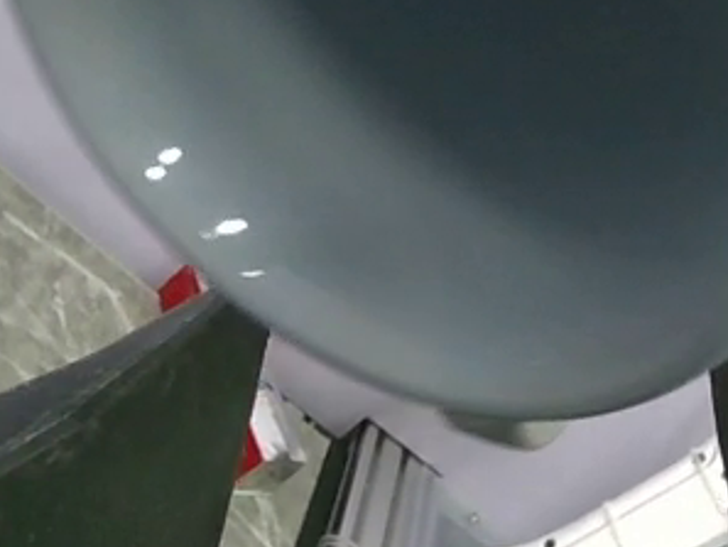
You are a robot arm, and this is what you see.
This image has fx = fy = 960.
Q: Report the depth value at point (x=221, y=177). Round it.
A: 11 centimetres.
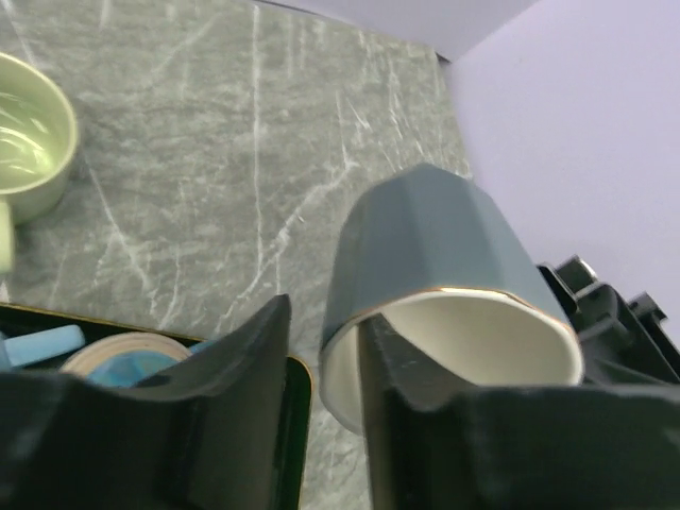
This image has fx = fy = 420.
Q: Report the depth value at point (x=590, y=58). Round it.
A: 55 centimetres.
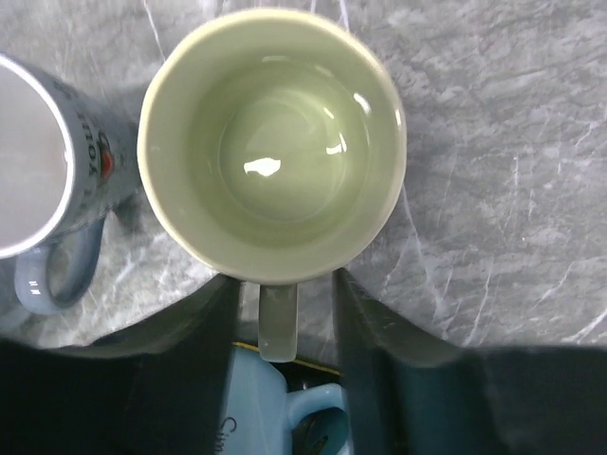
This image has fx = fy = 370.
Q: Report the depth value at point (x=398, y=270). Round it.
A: 22 centimetres.
